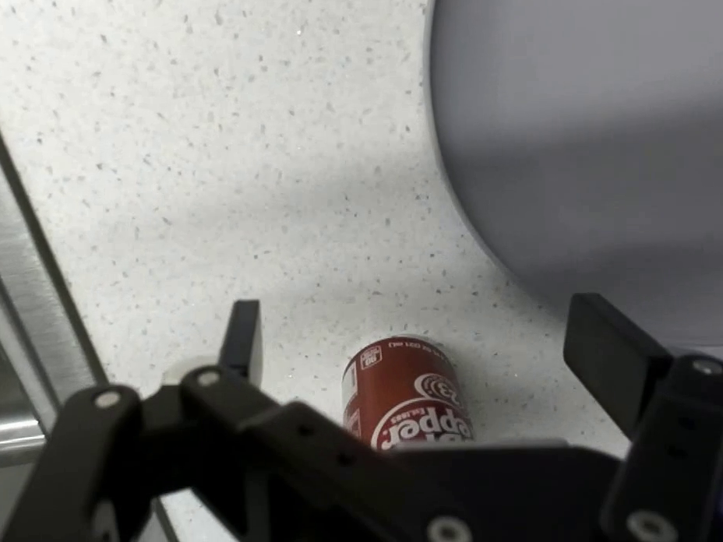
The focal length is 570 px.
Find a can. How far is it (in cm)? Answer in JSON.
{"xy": [403, 395], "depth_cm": 23.6}
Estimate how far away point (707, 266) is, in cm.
25.6
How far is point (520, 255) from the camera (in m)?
0.250
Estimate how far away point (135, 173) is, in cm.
25.3
